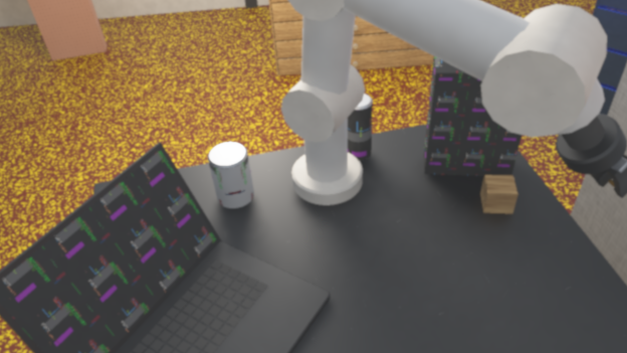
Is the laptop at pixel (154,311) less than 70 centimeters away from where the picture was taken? no
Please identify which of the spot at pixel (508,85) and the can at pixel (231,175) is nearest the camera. the spot at pixel (508,85)
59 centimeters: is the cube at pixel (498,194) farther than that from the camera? yes
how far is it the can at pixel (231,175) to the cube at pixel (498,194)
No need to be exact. 47 centimeters
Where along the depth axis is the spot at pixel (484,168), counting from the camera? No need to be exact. 108 centimeters
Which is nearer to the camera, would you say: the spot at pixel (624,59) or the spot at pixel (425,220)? the spot at pixel (425,220)
